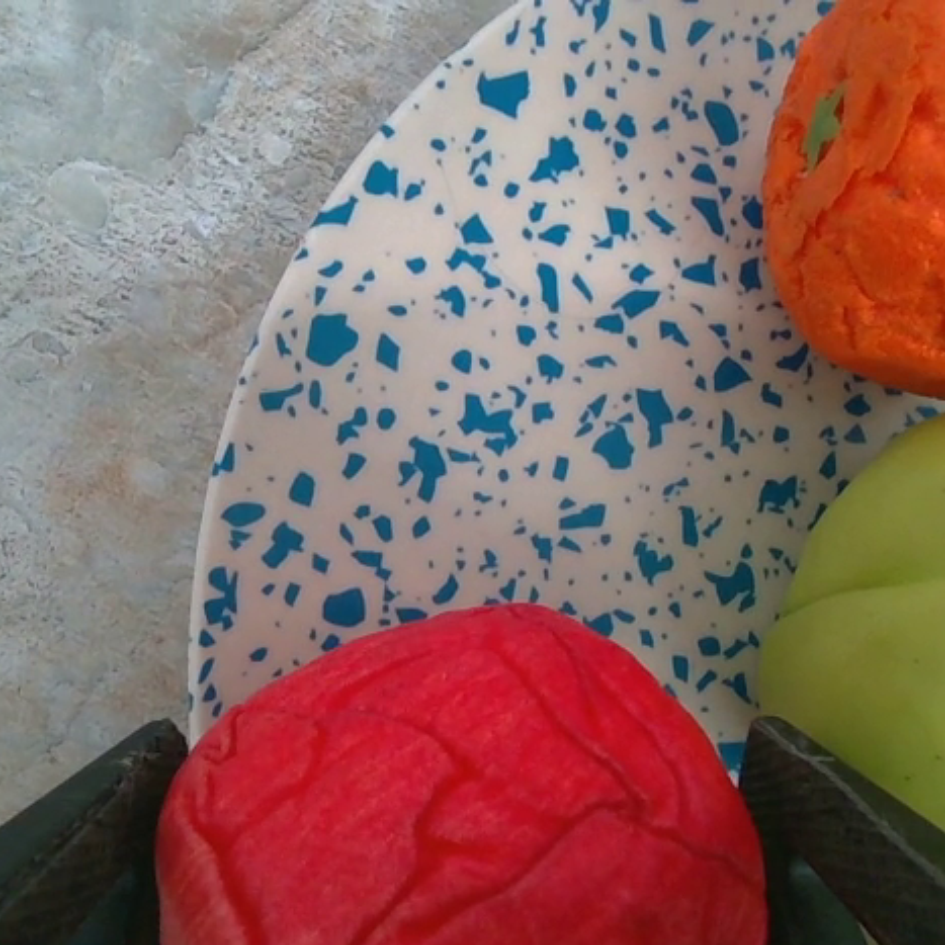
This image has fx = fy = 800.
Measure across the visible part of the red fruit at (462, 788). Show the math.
True size ≈ 5.8 cm
Edge pixels: (170, 788), (735, 788)
Size in pixels = 735 − 170 = 565 px
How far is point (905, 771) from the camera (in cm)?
8.4
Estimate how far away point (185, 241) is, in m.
0.121
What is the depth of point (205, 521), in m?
0.106
